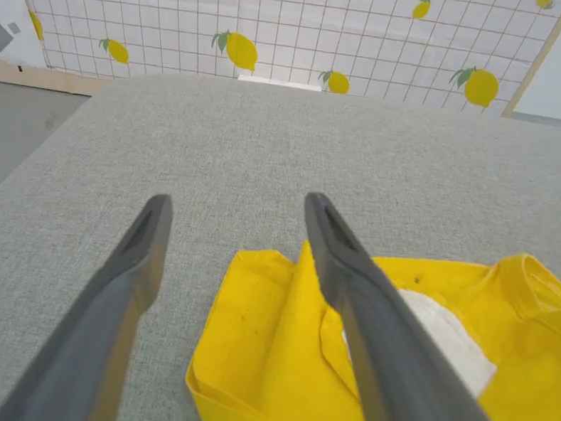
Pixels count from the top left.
Query: Which is the more faraway one, point 60,55 or point 23,195? Return JSON.
Result: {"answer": "point 60,55"}
Query: closer to camera: point 273,48 or point 359,168? Return JSON.
Result: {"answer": "point 359,168"}
Query: Let me know the depth of point 64,27. Answer in centimeters. A rough figure will do. Return JSON.
Result: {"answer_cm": 81}
Query: Judge whether point 290,321 lies more than 8.3 cm away from the camera. Return JSON.
Result: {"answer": true}
Query: How far away from the viewer does point 232,205 sit? Answer in centimeters. A rough figure will do. Return JSON.
Result: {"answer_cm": 24}
Query: I'm wondering how far point 273,48 is from point 359,168. Answer in centimeters. A rough figure will do. Return JSON.
Result: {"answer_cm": 67}
